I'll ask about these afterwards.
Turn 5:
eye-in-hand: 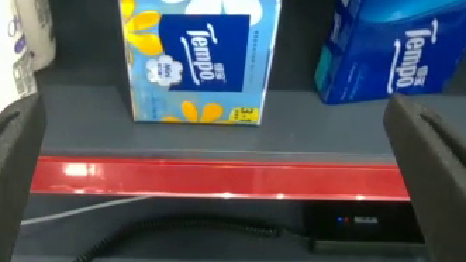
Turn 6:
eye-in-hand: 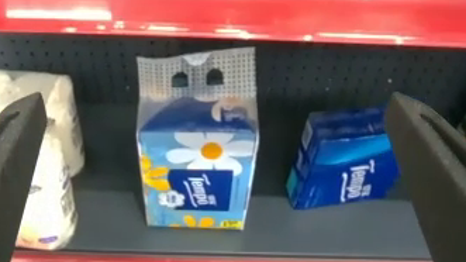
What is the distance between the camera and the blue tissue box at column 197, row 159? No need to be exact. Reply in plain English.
The camera is separated from the blue tissue box at column 197, row 159 by 53cm.
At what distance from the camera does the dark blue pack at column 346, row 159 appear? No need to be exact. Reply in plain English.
From where the picture was taken, the dark blue pack at column 346, row 159 is about 60cm away.
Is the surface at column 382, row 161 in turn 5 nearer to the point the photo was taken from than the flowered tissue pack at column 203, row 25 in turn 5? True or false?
False.
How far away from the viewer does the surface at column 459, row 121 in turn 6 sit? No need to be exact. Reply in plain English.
The distance between the lens and the surface at column 459, row 121 in turn 6 is 87cm.
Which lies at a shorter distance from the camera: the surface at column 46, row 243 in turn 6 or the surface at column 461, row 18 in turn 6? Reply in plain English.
Looking at the surface at column 46, row 243 in turn 6 and the surface at column 461, row 18 in turn 6, what sits nearer the lens is the surface at column 461, row 18 in turn 6.
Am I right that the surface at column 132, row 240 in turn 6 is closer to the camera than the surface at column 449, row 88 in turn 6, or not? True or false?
True.
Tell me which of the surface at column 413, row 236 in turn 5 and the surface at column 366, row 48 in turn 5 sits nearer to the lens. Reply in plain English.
When the surface at column 413, row 236 in turn 5 and the surface at column 366, row 48 in turn 5 are compared by distance to the camera, the closer is the surface at column 366, row 48 in turn 5.
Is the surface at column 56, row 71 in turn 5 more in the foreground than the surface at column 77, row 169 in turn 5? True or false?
False.
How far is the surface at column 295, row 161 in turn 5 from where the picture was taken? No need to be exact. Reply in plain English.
The camera depth at the surface at column 295, row 161 in turn 5 is 47cm.
